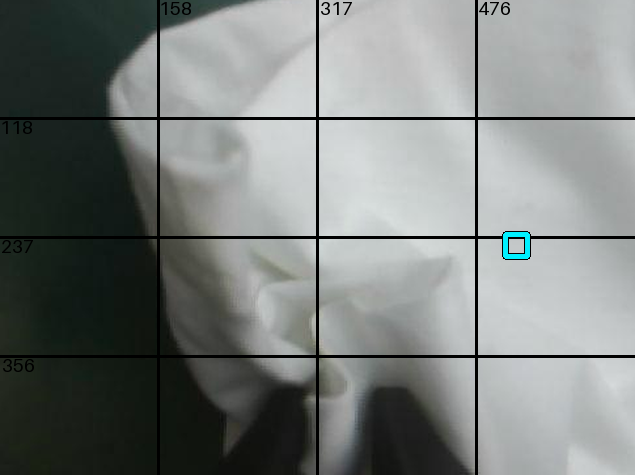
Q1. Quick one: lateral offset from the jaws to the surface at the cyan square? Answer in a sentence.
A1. The TCP must translate sideways to align with the surface at the cyan square, by 36 millimetres to the right.

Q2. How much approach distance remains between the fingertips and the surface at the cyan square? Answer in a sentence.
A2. Along where the gripper points, the separation between its tips and the surface at the cyan square is 27 millimetres.

